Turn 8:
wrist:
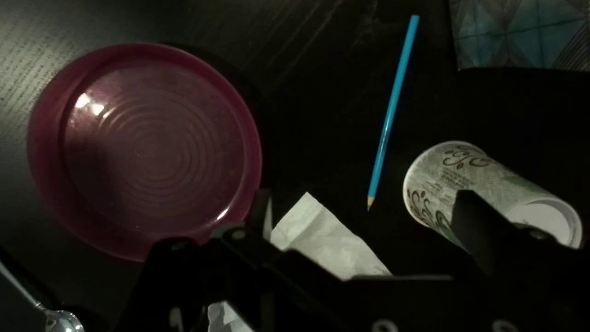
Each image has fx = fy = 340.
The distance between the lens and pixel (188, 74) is 27.7 cm.
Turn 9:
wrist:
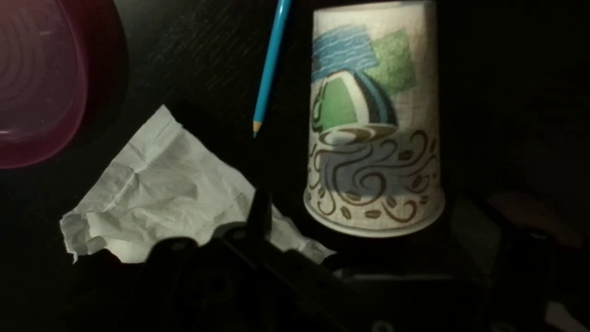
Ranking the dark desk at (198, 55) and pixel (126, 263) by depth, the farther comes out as pixel (126, 263).
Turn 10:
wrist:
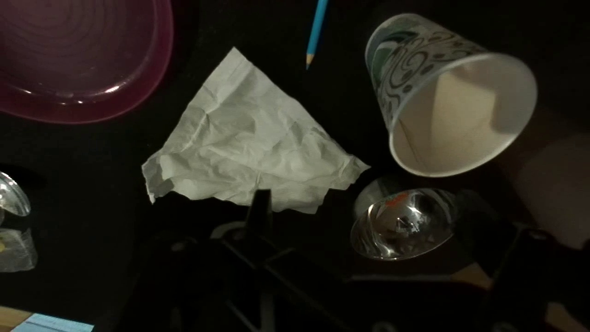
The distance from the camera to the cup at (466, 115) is 20.1 cm.
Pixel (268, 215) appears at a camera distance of 13.5 cm.
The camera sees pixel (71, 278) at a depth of 45.4 cm.
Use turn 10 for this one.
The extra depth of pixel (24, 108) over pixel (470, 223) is 12.5 cm.
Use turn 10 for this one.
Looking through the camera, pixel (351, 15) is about 26.5 cm away.
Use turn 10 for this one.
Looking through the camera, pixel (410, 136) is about 21.2 cm away.
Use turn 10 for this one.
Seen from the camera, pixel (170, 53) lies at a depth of 24.6 cm.
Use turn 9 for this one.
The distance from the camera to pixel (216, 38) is 21.0 cm.
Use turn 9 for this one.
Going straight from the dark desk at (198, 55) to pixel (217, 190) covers 10.7 cm.
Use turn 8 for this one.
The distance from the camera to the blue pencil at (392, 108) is 29.4 cm.
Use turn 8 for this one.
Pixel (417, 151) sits 31.1 cm from the camera.
